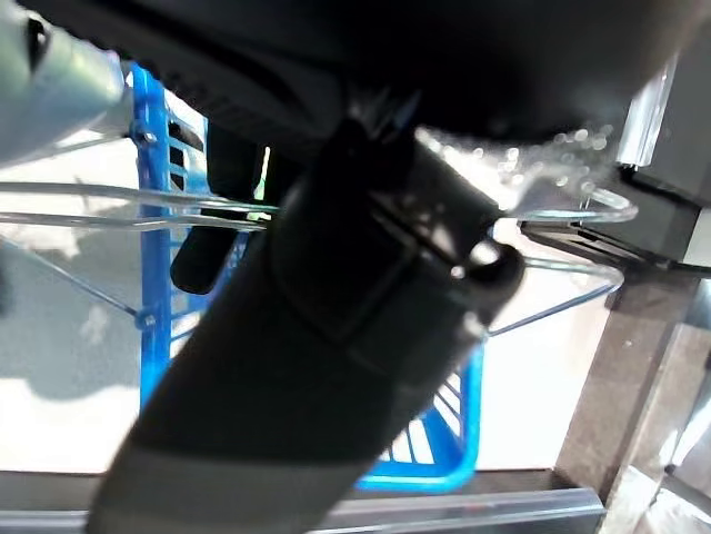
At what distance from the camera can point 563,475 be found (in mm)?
857

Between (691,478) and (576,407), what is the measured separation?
0.278 m

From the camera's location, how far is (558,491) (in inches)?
29.22

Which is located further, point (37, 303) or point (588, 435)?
point (588, 435)

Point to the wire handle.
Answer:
(100, 221)

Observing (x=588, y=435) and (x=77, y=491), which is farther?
(x=588, y=435)

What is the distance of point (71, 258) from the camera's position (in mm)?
458

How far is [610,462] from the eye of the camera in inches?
30.36

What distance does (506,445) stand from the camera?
2.685 ft

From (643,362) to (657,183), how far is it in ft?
1.395

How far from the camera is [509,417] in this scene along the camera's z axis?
2.637 ft

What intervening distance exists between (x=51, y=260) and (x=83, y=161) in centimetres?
14.3

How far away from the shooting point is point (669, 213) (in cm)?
62.5

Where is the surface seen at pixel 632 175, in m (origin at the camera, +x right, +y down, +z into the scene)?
(0.453, -0.181, 0.554)

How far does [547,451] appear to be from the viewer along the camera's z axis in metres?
0.873

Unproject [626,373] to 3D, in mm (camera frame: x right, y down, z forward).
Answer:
(625, 212, 785)

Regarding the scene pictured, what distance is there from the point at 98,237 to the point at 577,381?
1.058 m
